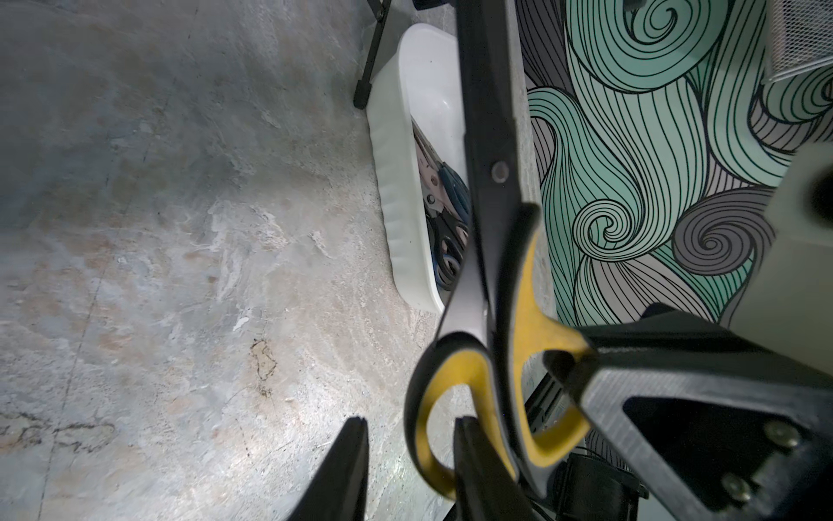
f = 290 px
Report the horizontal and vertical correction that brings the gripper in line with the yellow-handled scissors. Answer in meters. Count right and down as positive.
+0.028, -0.028
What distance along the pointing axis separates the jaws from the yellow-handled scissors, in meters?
0.014
